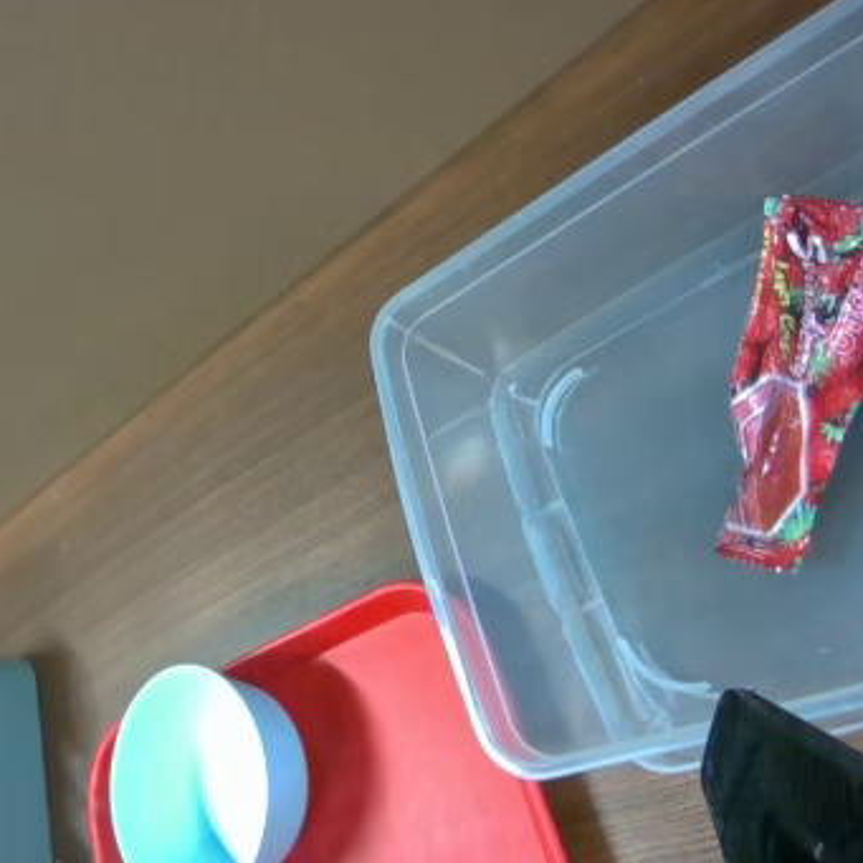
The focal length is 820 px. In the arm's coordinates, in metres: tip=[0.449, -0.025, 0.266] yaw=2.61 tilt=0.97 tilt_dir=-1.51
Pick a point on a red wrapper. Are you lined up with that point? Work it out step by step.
Red wrapper: pixel (838, 246)
Where the gripper would land if lowered vertically: (789, 713)
Error right in the image ~ 0.047 m
Error up in the image ~ 0.160 m
Image right, in the arm's axes = (cos(yaw), sin(yaw)) = (cos(2.61), sin(2.61)) = (-0.862, 0.507)
Image up, in the arm's axes = (-sin(yaw), cos(yaw)) = (-0.507, -0.862)
Move = error right * image right + error up * image up = 0.047 * (-0.862, 0.507) + 0.160 * (-0.507, -0.862) = (-0.122, -0.114) m
New position = tip + move = (0.449, -0.025) + (-0.122, -0.114) = (0.327, -0.139) m
Length of the move = sqrt((-0.122)**2 + (-0.114)**2) = 0.167 m
Lined up (within 0.02 m)? 0.167 >= 0.02, so no
